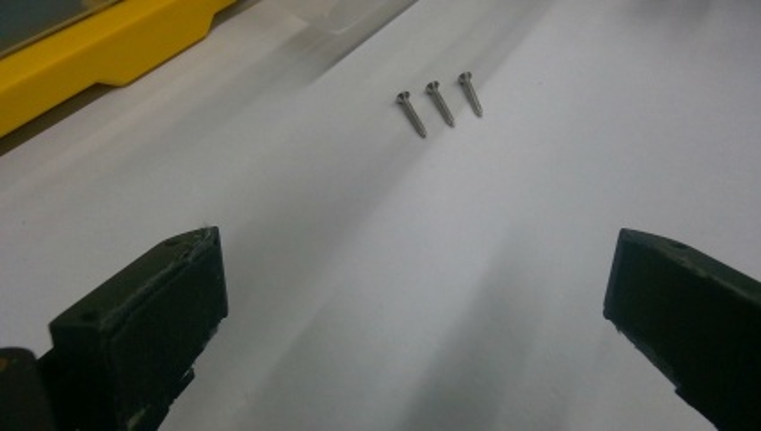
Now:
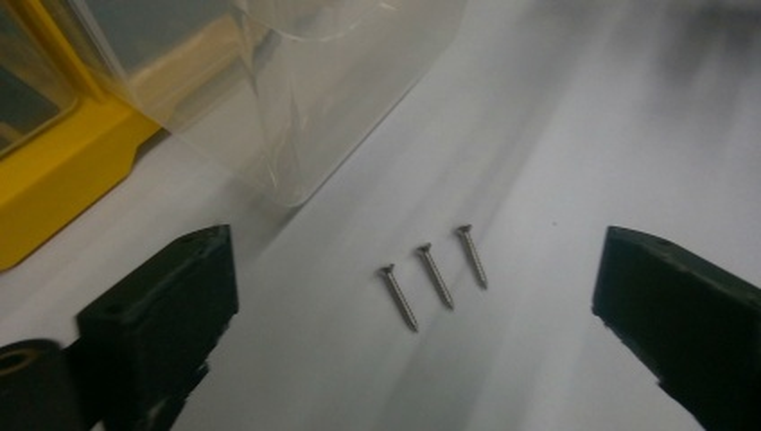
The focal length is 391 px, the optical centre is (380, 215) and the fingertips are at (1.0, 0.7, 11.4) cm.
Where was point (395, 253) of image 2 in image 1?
[411, 90]
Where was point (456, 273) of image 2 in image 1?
[458, 105]
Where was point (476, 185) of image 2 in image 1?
[478, 54]
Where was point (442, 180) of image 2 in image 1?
[451, 48]
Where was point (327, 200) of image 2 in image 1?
[365, 52]
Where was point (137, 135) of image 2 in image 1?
[215, 2]
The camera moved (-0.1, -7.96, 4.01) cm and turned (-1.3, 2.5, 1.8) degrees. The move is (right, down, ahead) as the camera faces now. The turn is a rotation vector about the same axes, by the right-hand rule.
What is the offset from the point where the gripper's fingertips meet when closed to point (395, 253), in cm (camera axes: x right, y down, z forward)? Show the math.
Match in image 1: (411, 90)
Lens distortion: small
Without the rotation = (411, 90) rotated by (1.3, -2.5, -1.8) degrees = (390, 80)
Disparity in y = 80 - 253 = -173 px
Pixels from centre = 80 - 215 = -135 px
Depth = (focal length × move down - pixels from centre × move ahead) / disparity = (391 × (-7.96) - (-135) × 4.01) / (-173) = (-3112.36 - (-541.35)) / (-173) = -2571.01 / (-173) = 14.9 cm
Right of the camera = (x - centre x) × depth / focal length = (395 - 380) × 14.9 / 391 = 0.6 cm
Down from the camera = (y - centre y) × depth / focal length = (253 - 215) × 14.9 / 391 = 1.4 cm
Offset = (right, down, depth) - fingertips = (0.6, 1.4, 14.9) - (1.0, 0.7, 11.4) = (-0.4, 0.7, 3.5) cm
If I closed now, would that point be between the fingertips? no
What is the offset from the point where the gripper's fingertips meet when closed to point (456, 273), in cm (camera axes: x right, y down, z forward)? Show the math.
Match in image 1: (458, 105)
Lens distortion: small
Without the rotation = (458, 105) rotated by (1.3, -2.5, -1.8) degrees = (437, 94)
Disparity in y = 94 - 273 = -179 px
Pixels from centre = 94 - 215 = -121 px
Depth = (focal length × move down - pixels from centre × move ahead) / disparity = (391 × (-7.96) - (-121) × 4.01) / (-179) = (-3112.36 - (-485.21)) / (-179) = -2627.15 / (-179) = 14.7 cm
Right of the camera = (x - centre x) × depth / focal length = (456 - 380) × 14.7 / 391 = 2.9 cm
Down from the camera = (y - centre y) × depth / focal length = (273 - 215) × 14.7 / 391 = 2.2 cm
Offset = (right, down, depth) - fingertips = (2.9, 2.2, 14.7) - (1.0, 0.7, 11.4) = (1.9, 1.5, 3.3) cm
If I closed now, would that point be between the fingertips? no
